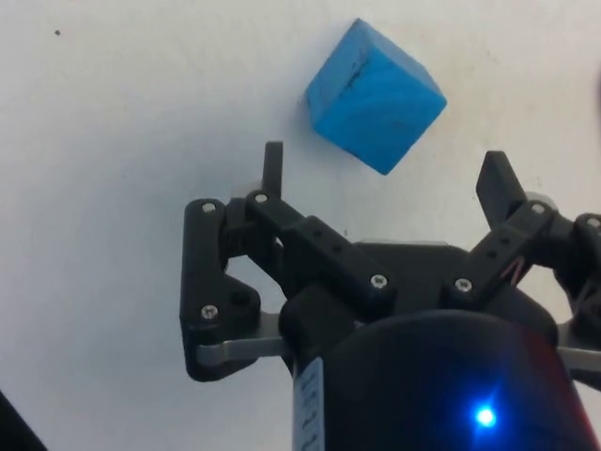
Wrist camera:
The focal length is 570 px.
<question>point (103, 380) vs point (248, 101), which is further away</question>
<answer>point (103, 380)</answer>
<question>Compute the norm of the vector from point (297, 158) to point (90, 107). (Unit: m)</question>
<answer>0.123</answer>
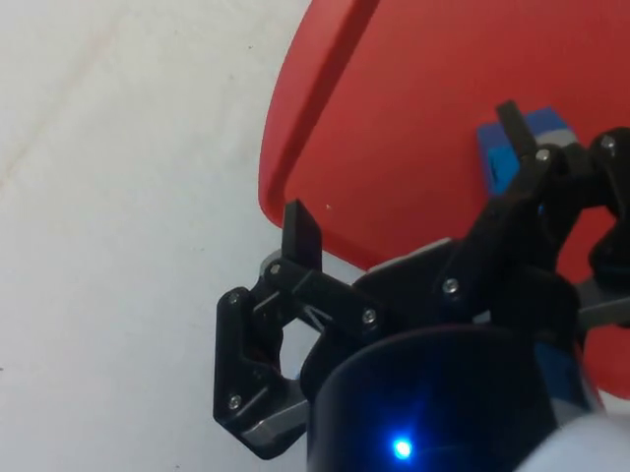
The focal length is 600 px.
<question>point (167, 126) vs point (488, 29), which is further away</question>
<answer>point (167, 126)</answer>
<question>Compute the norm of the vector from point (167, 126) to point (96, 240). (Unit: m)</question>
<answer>0.117</answer>
